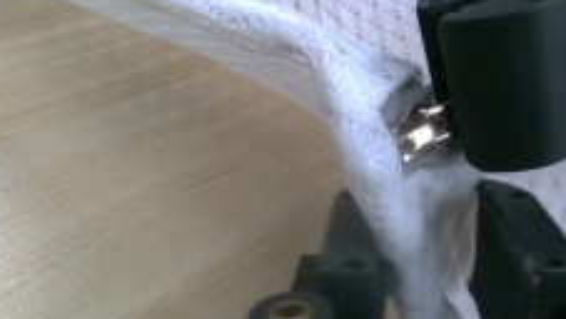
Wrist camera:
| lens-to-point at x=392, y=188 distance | 9 centimeters. |
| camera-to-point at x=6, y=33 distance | 12 centimeters. |
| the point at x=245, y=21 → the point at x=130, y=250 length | 6 centimeters. |
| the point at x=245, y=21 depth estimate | 9 centimeters. |
